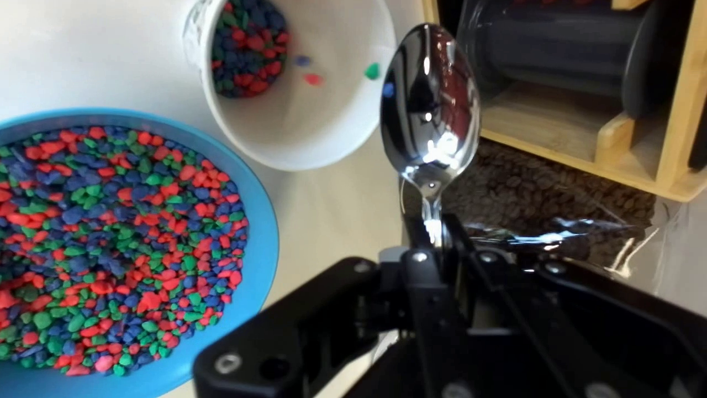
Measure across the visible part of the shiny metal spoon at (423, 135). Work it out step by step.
Real span ≈ 4.0 cm
Opposite edges: (382, 135), (479, 135)
Span in the image = 479 − 382 = 97 px
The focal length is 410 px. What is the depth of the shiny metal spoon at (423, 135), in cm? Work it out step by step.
Depth = focal length × real span / span in the image = 410 × 4.0 / 97 = 16.9 cm
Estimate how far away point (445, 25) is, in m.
0.31
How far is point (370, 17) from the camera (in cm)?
18.3
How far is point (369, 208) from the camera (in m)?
0.37
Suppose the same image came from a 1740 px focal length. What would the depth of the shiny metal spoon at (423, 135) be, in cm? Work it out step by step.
Depth = focal length × real span / span in the image = 1740 × 4.0 / 97 = 71.8 cm
